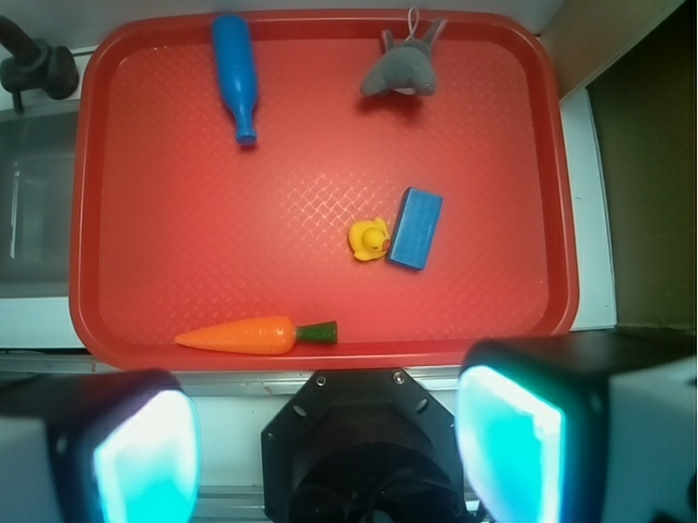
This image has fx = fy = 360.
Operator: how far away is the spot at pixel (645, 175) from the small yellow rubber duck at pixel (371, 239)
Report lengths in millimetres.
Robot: 231 millimetres
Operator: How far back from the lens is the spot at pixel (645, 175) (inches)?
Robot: 10.6 inches
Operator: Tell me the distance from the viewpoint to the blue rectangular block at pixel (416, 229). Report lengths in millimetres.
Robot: 285 millimetres
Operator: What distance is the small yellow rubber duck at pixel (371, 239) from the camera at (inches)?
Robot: 10.9 inches
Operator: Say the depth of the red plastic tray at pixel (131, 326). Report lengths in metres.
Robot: 0.293 metres
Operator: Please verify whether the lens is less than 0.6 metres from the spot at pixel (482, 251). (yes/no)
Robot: Yes
